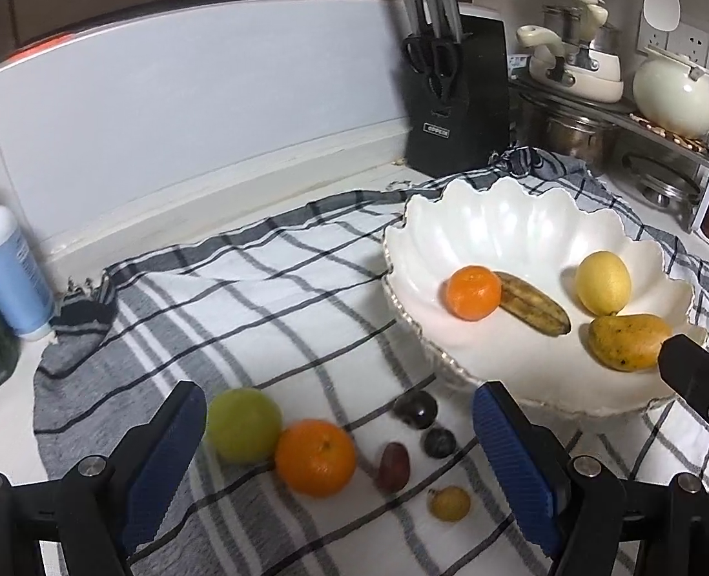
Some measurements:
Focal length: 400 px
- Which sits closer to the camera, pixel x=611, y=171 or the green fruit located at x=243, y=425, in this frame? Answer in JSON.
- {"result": "green fruit located at x=243, y=425"}
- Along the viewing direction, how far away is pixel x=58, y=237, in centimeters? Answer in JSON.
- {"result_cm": 33.0}
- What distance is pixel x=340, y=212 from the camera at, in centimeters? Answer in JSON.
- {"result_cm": 45.2}
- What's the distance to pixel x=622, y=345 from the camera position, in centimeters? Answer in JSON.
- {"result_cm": 26.0}
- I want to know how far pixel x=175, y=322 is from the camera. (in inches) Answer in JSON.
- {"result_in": 12.8}
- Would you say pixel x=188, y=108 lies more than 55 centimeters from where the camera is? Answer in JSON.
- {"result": false}
